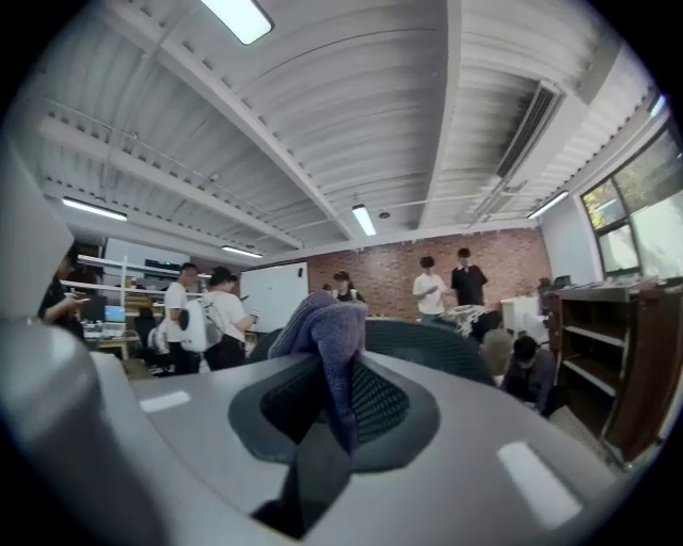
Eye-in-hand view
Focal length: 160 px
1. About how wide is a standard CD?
A standard CD is about 12 centimetres across.
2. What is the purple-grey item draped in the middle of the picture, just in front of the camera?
Cloth
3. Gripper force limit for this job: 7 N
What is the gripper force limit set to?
7 N
4. From the camera, how far is the spot at pixel <324, 316> in inches?
Around 3.7 inches
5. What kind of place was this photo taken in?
An indoor workshop or office room
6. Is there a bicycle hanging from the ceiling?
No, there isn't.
